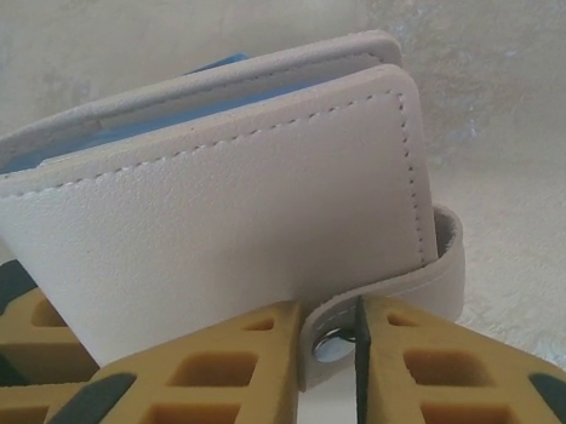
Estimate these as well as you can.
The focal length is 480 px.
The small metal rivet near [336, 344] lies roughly 0.4cm from the fingertips.
